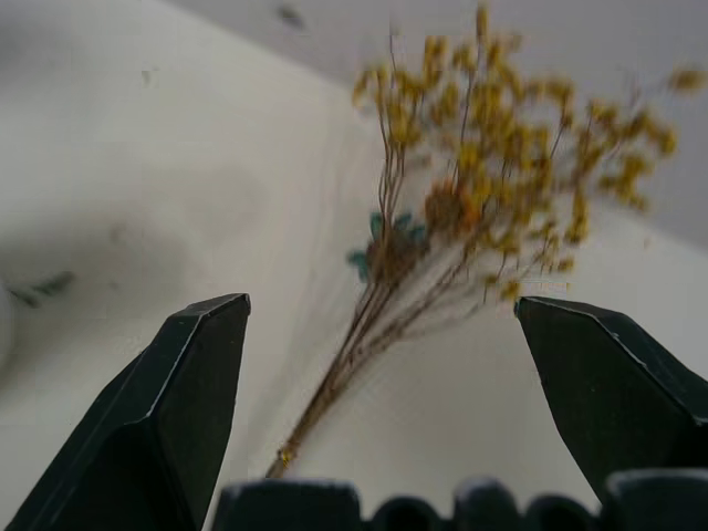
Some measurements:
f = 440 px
Which of point (337, 226) or point (564, 312) is the shorter distance from the camera?
[a] point (564, 312)
[b] point (337, 226)
-> a
What is the direct line distance between point (174, 360) and point (378, 77)?
[a] 31.1 centimeters
[b] 68.1 centimeters
-> a
Point (430, 229) is how far from the camera?
[a] 29.4 centimeters
[b] 48.5 centimeters
[c] 79.9 centimeters
-> a
distance camera point (168, 360)
[a] 6.6 centimeters
[b] 4.6 centimeters
-> a
What depth would a depth sensor at the camera report for point (388, 403)?
[a] 17.0 centimeters
[b] 24.2 centimeters
-> b
Where along the depth axis is point (378, 77), counting from the camera?
[a] 33.2 centimeters
[b] 59.3 centimeters
-> a
quick q: point (174, 360) under 15 centimeters from the cam?
[a] No
[b] Yes
-> b
Roughly how far is point (337, 226) from point (430, 229) in the actual scene?
[a] 6.4 centimeters
[b] 12.0 centimeters
-> a
